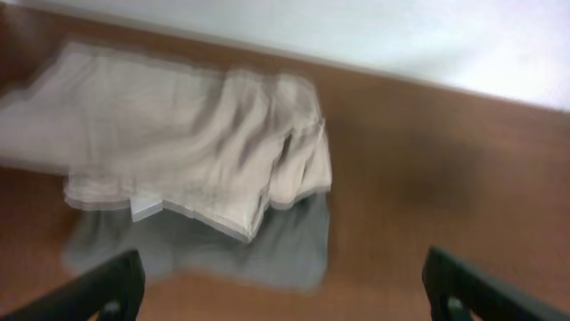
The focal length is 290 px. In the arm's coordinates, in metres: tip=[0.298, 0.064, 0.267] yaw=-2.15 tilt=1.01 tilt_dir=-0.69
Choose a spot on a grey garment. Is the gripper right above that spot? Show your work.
Grey garment: at (281, 261)
Where the gripper would land: (241, 314)
Error right in the image ≈ 0.037 m
Error up in the image ≈ 0.051 m
Image right, in the arm's axes = (cos(yaw), sin(yaw)) = (cos(-2.15), sin(-2.15)) = (-0.547, -0.837)
Image up, in the arm's axes = (-sin(yaw), cos(yaw)) = (0.837, -0.547)
Move = error right · image right + error up · image up = 0.037 · (-0.547, -0.837) + 0.051 · (0.837, -0.547) = (0.022, -0.059) m
New position = tip + move = (0.298, 0.064) + (0.022, -0.059) = (0.320, 0.005) m
Length of the move = √(0.022² + (-0.059)²) = 0.063 m
Lined up (within 0.02 m)? 0.063 ≥ 0.02, so no
